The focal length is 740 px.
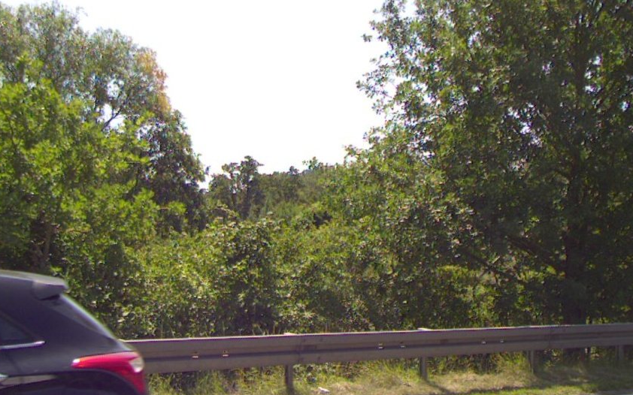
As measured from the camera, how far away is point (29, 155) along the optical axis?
411 inches

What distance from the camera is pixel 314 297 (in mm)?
13193

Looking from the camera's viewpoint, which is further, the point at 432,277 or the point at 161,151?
the point at 161,151

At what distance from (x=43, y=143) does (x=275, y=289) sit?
4113 millimetres

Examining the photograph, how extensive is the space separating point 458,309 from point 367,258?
3.22 m

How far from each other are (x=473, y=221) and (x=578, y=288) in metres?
2.56

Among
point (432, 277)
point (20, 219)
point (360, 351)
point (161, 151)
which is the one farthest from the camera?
point (161, 151)

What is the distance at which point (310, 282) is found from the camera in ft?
43.4

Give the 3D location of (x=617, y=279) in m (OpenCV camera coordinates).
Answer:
(5.42, 1.49, 14.25)

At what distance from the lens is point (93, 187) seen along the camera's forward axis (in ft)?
36.4

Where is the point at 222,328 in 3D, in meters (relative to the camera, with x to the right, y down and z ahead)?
(-0.49, 0.66, 3.81)

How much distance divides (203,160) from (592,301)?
67.6 ft

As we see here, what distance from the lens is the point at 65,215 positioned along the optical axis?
30.8 ft

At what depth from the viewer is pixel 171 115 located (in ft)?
104

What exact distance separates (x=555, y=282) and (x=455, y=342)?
5.86 metres

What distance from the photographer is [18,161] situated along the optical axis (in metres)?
10.3

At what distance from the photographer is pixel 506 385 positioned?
8865 mm

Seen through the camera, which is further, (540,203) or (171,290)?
(540,203)

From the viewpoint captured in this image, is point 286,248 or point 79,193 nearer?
point 79,193

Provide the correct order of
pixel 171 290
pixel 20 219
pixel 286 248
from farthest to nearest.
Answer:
1. pixel 286 248
2. pixel 20 219
3. pixel 171 290

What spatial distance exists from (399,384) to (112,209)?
5.05m

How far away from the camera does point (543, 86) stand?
11.8 meters

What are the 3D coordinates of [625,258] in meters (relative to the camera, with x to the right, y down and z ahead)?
(5.97, 1.19, 15.32)
